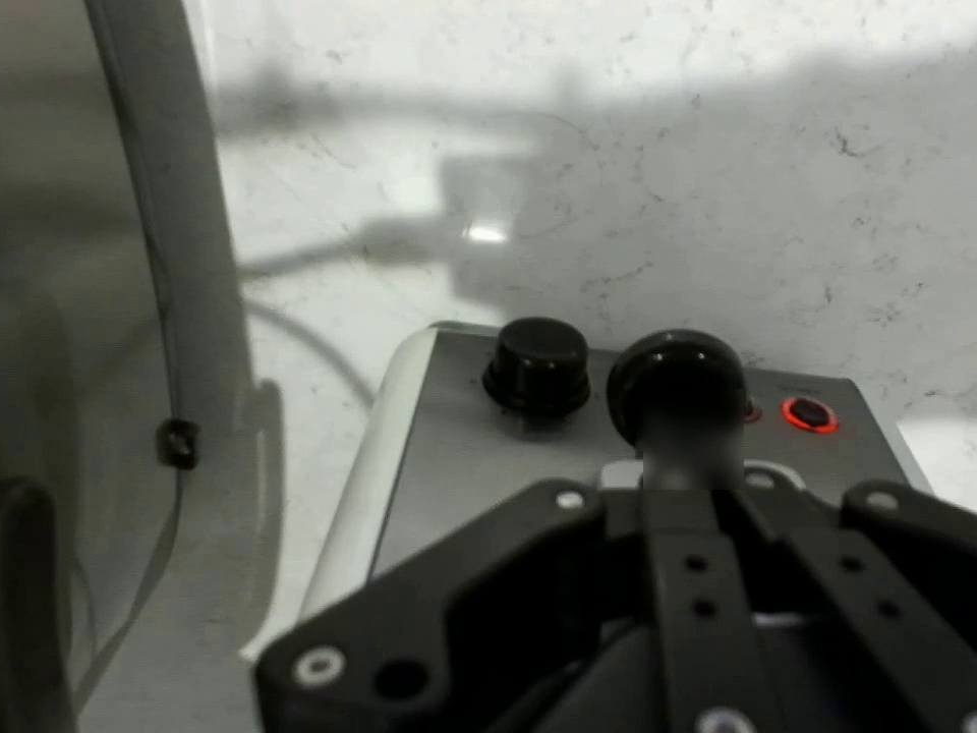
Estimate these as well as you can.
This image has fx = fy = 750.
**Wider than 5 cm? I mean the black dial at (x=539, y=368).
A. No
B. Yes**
A

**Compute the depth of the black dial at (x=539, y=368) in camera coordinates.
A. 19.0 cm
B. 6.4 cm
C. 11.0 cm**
A

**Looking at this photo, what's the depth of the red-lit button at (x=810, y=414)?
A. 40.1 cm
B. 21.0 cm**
B

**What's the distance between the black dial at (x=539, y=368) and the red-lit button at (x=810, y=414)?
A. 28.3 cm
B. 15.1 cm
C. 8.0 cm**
C

